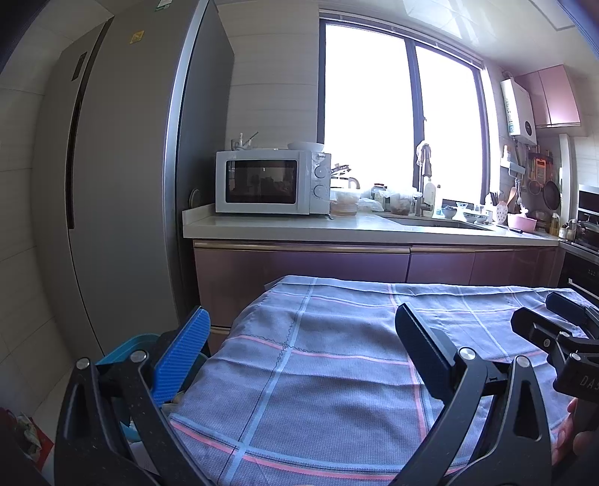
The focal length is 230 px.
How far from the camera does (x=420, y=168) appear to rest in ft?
3.454

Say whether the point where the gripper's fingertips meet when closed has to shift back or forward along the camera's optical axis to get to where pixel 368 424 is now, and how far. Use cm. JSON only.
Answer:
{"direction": "forward", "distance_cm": 2.8}

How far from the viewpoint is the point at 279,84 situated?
3.433ft

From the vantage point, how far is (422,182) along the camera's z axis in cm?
115.9

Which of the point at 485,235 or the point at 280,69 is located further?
the point at 280,69

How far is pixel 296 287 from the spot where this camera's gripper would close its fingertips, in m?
0.324

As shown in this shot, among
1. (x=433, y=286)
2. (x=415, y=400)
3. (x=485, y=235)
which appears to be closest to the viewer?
(x=415, y=400)

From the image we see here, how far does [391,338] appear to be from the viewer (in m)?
0.286

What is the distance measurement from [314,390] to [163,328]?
65.6 cm

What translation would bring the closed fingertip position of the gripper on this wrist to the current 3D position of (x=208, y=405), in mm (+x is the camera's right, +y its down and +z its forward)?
(-91, 125, 39)

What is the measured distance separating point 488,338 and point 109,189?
0.993 metres

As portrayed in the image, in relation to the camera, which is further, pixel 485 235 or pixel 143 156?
pixel 485 235

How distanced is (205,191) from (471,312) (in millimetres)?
952

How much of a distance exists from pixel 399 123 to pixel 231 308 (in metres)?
1.380

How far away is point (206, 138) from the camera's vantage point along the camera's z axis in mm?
816

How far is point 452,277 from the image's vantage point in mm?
736

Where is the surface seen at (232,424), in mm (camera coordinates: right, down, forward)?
(-63, 165, 153)

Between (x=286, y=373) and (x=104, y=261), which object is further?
(x=104, y=261)

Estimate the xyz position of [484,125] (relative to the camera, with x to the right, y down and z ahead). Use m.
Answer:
(1.427, -0.914, 1.209)

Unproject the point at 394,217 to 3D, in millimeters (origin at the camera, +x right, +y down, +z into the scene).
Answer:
(462, -125, 1101)

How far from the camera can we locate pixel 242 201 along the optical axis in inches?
33.43

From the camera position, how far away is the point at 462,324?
1.007 feet

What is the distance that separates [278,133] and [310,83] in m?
0.354

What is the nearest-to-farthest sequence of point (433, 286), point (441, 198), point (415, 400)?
point (415, 400) → point (433, 286) → point (441, 198)

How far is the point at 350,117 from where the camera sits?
3.967ft

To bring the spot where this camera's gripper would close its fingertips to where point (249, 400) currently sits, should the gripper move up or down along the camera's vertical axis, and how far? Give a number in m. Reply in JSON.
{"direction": "down", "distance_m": 0.122}

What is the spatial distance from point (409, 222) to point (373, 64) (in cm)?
106.0
